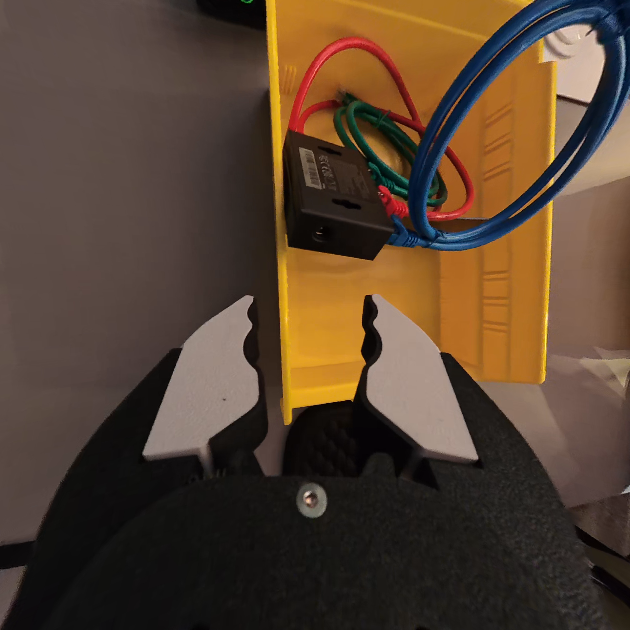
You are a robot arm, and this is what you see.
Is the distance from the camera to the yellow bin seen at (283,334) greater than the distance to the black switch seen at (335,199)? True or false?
true
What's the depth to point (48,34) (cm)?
approximately 20 cm
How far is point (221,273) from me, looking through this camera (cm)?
approximately 24 cm
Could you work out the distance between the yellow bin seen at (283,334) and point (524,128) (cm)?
approximately 25 cm
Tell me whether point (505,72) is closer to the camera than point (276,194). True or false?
false
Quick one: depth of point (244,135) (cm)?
approximately 24 cm
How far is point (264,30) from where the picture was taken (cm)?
approximately 23 cm
